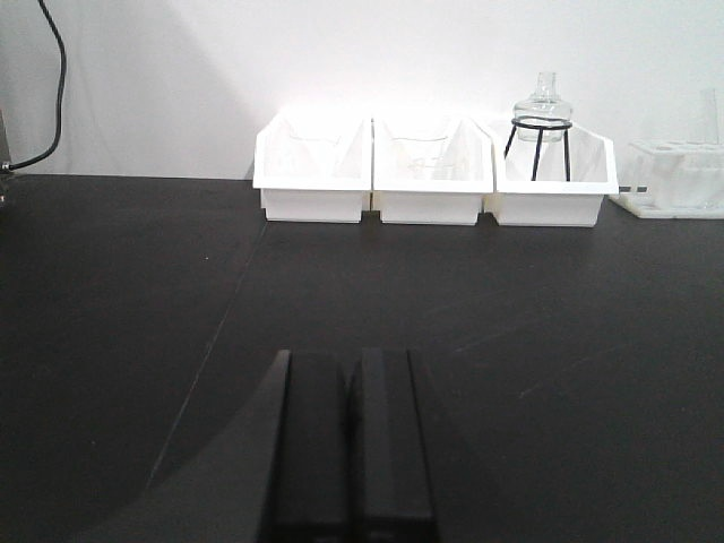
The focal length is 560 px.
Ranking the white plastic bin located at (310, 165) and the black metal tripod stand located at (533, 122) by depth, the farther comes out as the white plastic bin.
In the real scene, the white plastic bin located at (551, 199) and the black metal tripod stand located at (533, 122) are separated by 105 mm, point to point.
